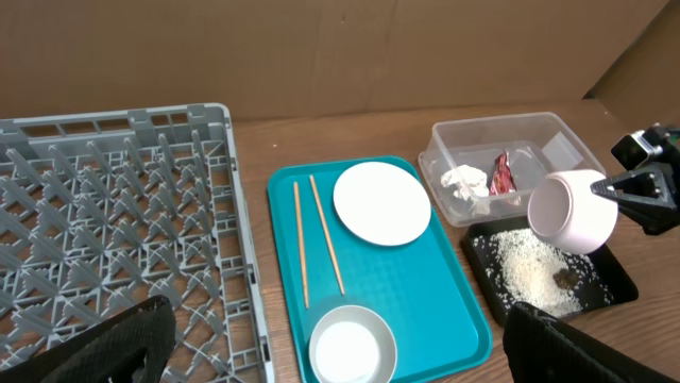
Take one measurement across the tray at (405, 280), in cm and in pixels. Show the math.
Real size ≈ 30.3 cm
Opposite edges: (283, 287), (455, 256)
Size in pixels = √((455 − 283)² + (287 − 256)²) = 175 px
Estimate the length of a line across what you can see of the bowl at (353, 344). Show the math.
Real size ≈ 12.0 cm
Opposite edges: (309, 344), (395, 344)
Size in pixels = 395 − 309 = 86 px
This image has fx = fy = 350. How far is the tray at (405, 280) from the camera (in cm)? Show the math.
Depth = focal length × real size ÷ size in pixels = 350 × 30.3 ÷ 175 = 60.6 cm
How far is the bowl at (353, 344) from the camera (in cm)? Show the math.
Depth = focal length × real size ÷ size in pixels = 350 × 12.0 ÷ 86 = 48.8 cm
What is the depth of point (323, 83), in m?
0.721
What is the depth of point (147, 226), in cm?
56.2
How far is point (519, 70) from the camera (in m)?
0.829
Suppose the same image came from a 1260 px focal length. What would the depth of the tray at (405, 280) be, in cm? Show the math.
Depth = focal length × real size ÷ size in pixels = 1260 × 30.3 ÷ 175 = 218.2 cm
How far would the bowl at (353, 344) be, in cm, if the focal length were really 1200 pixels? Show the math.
Depth = focal length × real size ÷ size in pixels = 1200 × 12.0 ÷ 86 = 167.4 cm
